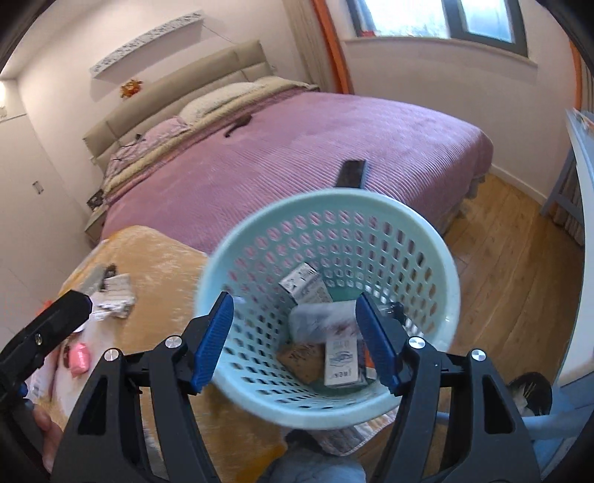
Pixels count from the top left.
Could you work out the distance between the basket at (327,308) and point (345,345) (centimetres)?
6.6

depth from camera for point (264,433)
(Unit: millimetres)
191

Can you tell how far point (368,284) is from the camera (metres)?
0.380

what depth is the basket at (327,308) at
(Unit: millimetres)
321

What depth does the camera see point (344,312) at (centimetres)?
30.9

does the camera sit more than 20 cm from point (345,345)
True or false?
true

